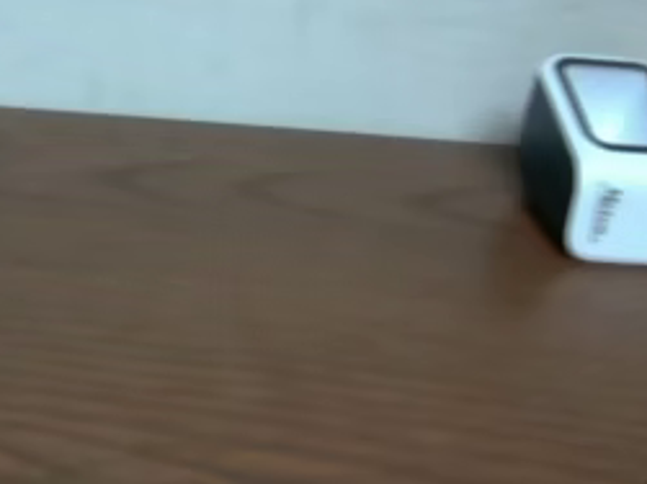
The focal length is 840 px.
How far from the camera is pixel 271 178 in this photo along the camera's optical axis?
542mm

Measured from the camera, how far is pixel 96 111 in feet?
1.906

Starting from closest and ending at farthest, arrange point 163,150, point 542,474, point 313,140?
point 542,474
point 163,150
point 313,140

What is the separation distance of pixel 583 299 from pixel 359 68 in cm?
22.4

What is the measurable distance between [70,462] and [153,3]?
34.0 centimetres

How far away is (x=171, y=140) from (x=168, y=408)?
0.261 meters

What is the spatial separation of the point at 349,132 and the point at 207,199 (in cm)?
15.9

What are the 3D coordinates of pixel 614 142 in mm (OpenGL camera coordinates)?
(163, 57, -506)

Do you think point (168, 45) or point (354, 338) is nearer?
point (354, 338)

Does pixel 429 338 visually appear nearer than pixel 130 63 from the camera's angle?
Yes

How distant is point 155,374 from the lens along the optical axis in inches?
14.30

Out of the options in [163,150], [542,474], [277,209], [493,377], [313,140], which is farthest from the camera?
[313,140]

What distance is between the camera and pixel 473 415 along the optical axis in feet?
1.256

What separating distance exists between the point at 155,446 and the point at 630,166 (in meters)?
0.306

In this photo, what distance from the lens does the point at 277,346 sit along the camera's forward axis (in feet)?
1.300

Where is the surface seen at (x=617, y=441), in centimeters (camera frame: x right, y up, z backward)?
(12.6, -8.7, -38.7)

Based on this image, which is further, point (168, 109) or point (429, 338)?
point (168, 109)

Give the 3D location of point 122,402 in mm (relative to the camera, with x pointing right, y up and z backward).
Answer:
(-85, -68, -343)

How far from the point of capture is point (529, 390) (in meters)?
0.406

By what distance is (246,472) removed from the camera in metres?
0.326

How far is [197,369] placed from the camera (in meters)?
0.372

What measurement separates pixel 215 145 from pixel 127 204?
0.104 m

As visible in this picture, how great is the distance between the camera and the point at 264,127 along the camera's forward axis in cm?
61.0
